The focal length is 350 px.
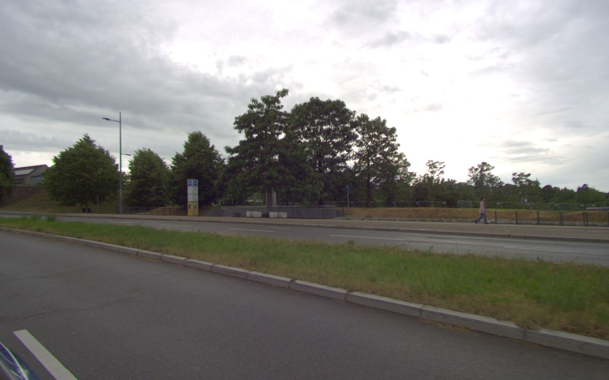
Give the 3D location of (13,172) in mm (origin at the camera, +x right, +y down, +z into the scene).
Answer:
(-56566, -3291, 67595)

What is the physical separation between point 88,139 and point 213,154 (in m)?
23.9

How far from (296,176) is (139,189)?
27420 millimetres

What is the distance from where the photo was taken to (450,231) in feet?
48.0

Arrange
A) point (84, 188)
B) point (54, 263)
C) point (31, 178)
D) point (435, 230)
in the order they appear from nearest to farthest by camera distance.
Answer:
1. point (54, 263)
2. point (435, 230)
3. point (84, 188)
4. point (31, 178)

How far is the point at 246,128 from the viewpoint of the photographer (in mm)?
31848

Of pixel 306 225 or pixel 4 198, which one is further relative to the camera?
pixel 4 198

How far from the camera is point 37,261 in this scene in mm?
8549

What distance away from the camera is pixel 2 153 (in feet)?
208

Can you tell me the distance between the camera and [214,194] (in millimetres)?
38035

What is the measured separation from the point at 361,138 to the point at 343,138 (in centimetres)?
331

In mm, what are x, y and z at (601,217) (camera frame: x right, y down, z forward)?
(17656, 1578, 21285)

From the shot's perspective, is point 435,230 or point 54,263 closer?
point 54,263

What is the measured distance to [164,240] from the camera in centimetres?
1133

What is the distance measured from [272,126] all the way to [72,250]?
20715 millimetres

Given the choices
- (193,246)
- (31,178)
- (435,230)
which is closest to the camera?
(193,246)

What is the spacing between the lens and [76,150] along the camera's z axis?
4257 cm

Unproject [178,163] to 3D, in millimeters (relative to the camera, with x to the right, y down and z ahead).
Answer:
(-14123, -2932, 39289)

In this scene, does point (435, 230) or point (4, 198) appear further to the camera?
point (4, 198)

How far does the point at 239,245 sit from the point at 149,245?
246 cm

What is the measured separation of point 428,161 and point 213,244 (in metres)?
55.5

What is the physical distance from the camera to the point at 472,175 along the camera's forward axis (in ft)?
183

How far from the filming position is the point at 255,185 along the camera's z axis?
29.9m
